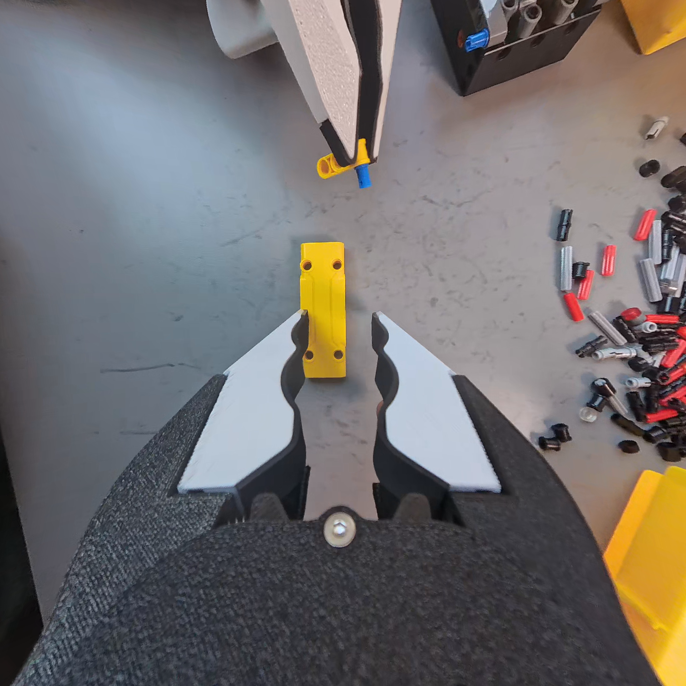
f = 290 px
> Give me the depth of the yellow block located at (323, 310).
154 mm
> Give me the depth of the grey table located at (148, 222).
162 mm
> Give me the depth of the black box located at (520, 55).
140 mm
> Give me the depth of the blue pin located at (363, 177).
113 mm
